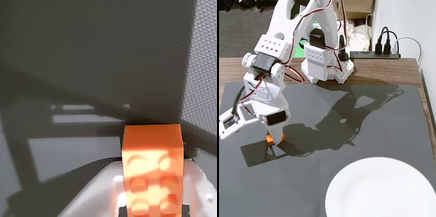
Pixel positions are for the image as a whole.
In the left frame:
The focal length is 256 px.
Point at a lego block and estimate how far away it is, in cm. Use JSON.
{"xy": [152, 185], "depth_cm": 8.7}
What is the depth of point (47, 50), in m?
0.08
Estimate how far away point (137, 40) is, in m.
0.08
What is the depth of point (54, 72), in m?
0.08
